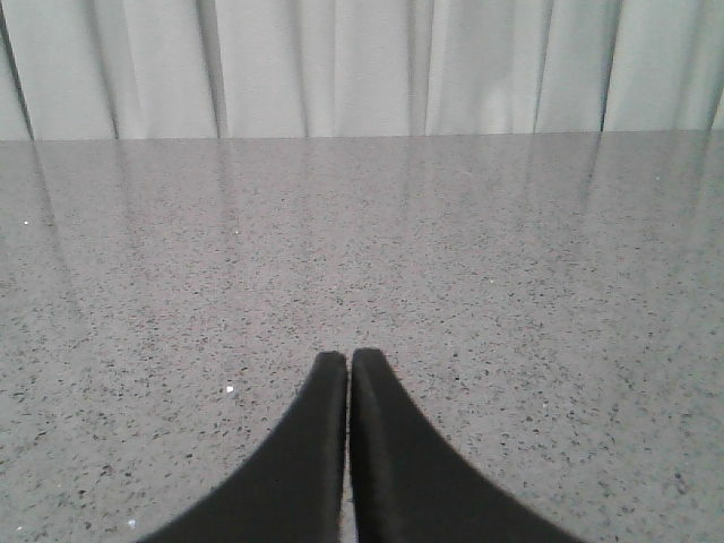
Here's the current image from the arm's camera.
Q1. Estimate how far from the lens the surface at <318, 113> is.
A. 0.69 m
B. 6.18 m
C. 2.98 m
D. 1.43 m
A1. A.

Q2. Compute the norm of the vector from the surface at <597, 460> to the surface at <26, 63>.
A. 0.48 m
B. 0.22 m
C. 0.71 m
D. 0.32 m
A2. C.

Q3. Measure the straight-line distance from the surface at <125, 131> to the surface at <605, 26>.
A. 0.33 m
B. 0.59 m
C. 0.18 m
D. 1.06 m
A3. B.

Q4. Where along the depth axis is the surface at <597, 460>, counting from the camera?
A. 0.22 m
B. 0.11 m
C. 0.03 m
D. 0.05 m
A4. A.

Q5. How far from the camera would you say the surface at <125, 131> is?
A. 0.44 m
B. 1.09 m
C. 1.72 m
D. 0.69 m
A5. D.

